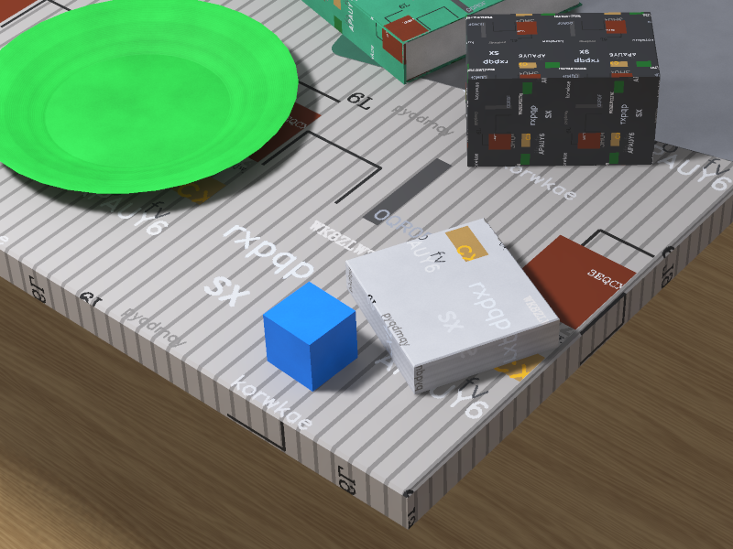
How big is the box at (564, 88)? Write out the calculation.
True span ≈ 11.7 cm
Endpoints: (465, 90), (658, 88)
Span in the image = √((658 − 465)² + (90 − 88)²) = 193 px
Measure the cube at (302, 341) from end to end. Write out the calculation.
True span ≈ 5.7 cm
Endpoints: (272, 365), (348, 306)
Span in the image = √((348 − 272)² + (365 − 306)²) = 96 px
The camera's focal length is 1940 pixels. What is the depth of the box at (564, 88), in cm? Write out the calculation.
Distance from the camera = focal length × true span / span in the image = 1940 × 11.7 / 193 = 117.6 cm
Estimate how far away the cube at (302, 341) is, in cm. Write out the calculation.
Distance from the camera = focal length × true span / span in the image = 1940 × 5.7 / 96 = 115.2 cm
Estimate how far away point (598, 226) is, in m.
1.178
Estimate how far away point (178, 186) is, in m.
1.219
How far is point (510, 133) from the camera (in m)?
1.203
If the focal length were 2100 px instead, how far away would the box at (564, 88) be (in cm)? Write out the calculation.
Distance from the camera = focal length × true span / span in the image = 2100 × 11.7 / 193 = 127.3 cm
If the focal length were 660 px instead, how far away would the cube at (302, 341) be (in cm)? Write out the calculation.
Distance from the camera = focal length × true span / span in the image = 660 × 5.7 / 96 = 39.2 cm
